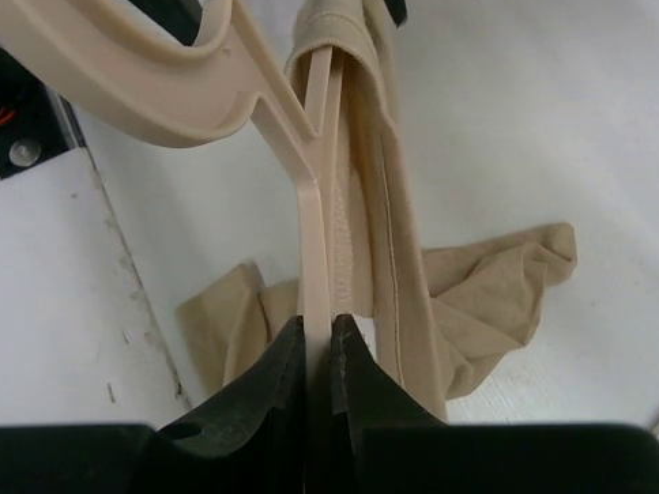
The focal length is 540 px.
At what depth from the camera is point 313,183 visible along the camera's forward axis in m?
0.15

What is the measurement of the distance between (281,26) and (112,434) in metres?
0.58

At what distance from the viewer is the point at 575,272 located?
1.544 ft

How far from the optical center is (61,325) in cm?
47.3

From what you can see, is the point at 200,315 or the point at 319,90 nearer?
the point at 319,90

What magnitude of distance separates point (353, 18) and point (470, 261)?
1.052ft

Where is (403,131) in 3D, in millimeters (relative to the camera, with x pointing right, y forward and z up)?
(72, 521, 112)

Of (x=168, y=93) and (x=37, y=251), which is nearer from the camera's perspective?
(x=168, y=93)

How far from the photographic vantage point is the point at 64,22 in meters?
0.07

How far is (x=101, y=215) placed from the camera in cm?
50.5

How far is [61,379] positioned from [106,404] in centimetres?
4.7

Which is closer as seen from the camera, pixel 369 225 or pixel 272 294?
pixel 369 225

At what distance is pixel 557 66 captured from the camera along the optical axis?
21.11 inches

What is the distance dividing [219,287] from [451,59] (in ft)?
1.06

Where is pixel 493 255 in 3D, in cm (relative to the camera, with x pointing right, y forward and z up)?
(14.5, 47.1, -0.7)

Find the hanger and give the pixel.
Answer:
(109, 66)

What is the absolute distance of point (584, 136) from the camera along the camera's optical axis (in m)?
0.51

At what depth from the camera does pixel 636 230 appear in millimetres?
479
